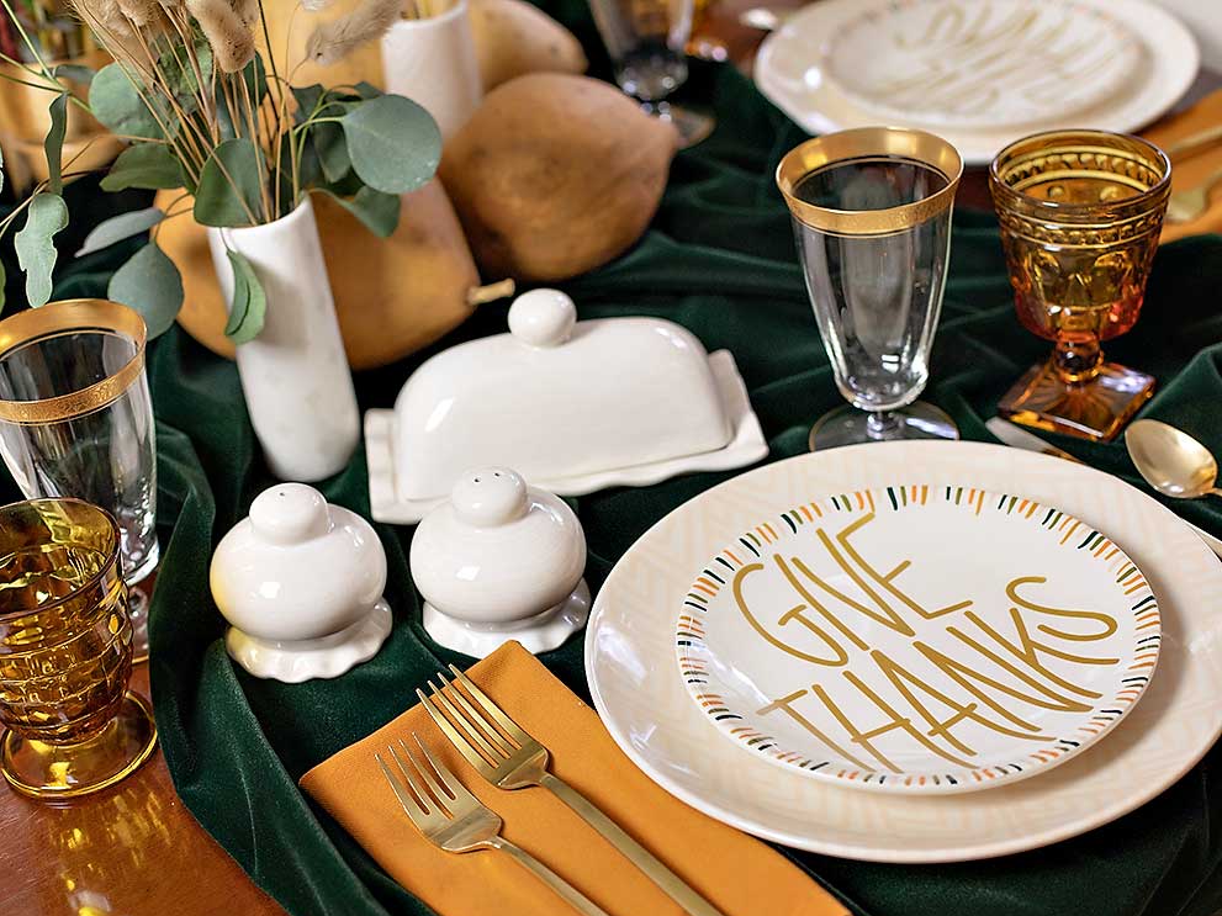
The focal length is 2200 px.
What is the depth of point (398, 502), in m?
1.06
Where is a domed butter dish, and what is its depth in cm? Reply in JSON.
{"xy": [561, 411], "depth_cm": 105.5}
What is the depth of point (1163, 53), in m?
1.32
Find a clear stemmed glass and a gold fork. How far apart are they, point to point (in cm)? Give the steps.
Clear stemmed glass: at (876, 271), depth ~ 100.6 cm
Gold fork: at (530, 769), depth ~ 88.3 cm
Gap in the image plane ~ 26.5 cm
Depth gap = 100.6 - 88.3 = 12.3 cm
Straight-line distance = sqrt(gap in the image plane**2 + depth gap**2) = sqrt(26.5**2 + 12.3**2) = 29.2 cm
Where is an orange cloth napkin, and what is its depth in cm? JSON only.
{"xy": [578, 853], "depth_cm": 85.3}
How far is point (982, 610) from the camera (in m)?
0.92
